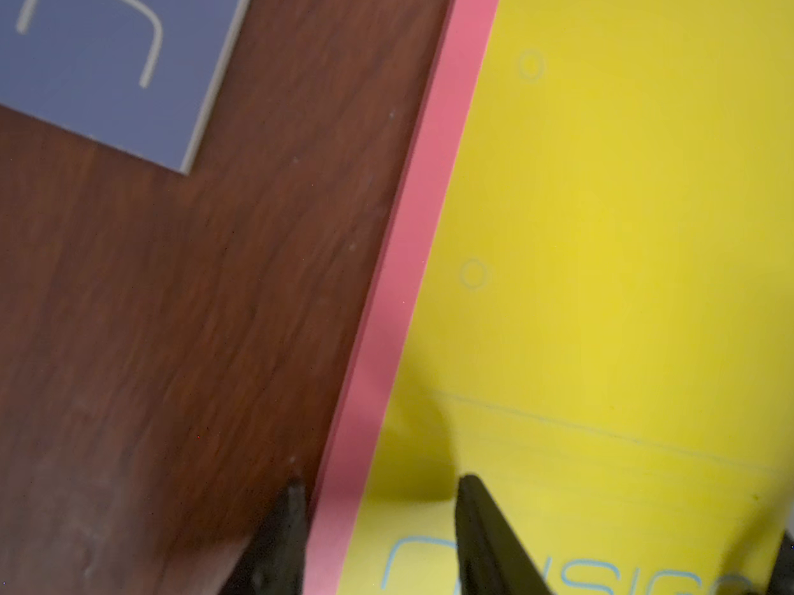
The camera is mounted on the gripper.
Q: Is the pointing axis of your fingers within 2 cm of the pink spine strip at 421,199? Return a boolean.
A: False
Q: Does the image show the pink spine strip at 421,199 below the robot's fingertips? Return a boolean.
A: False.
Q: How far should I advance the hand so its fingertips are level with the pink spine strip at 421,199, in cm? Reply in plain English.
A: The approach-axis offset between the TCP and the pink spine strip at 421,199 is 3.0 cm.
